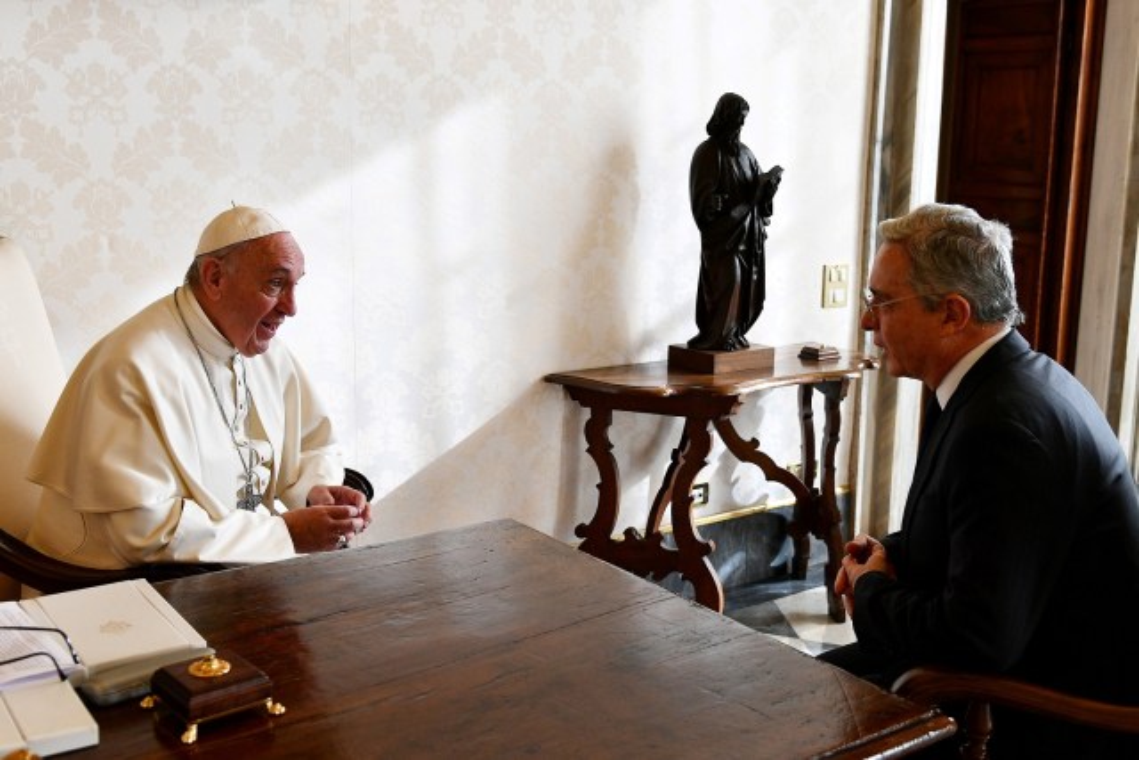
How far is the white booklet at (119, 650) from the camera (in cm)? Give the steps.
Edge pixels: (1, 687), (212, 648)
Physical span: about 28.4 cm
Span in the image = sqrt((212 - 1)^2 + (687 - 648)^2) = 215 px
Focal length: about 1290 px
Depth = focal length * physical span / span in the image = 1290 * 28.4 / 215 = 170.4 cm
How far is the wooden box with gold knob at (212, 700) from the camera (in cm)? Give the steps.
Edge pixels: (143, 709), (263, 671)
Physical span: about 15.0 cm
Span in the image = sqrt((263 - 143)^2 + (709 - 671)^2) = 126 px
Depth = focal length * physical span / span in the image = 1290 * 15.0 / 126 = 153.6 cm
